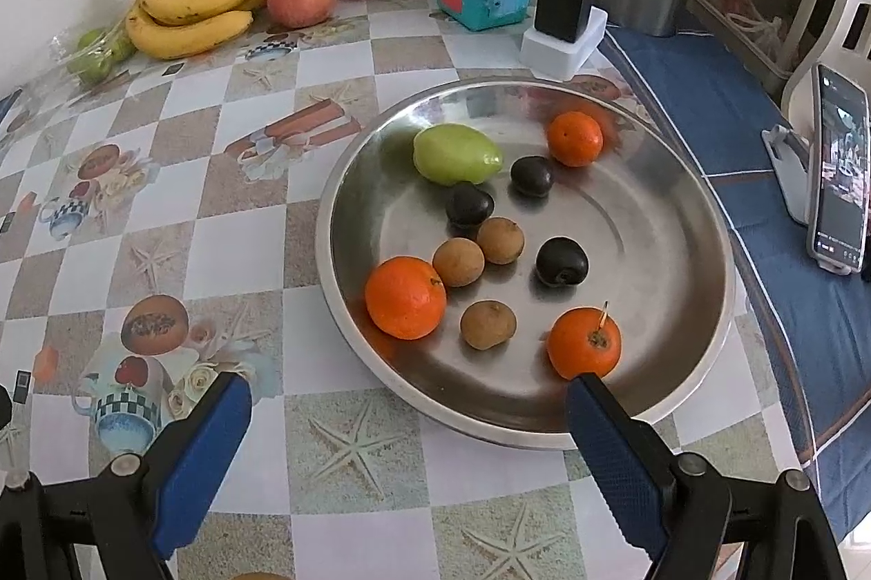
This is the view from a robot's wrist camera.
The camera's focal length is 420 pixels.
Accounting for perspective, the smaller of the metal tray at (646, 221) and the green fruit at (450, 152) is the green fruit.
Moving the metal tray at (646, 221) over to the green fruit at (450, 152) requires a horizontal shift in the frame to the left.
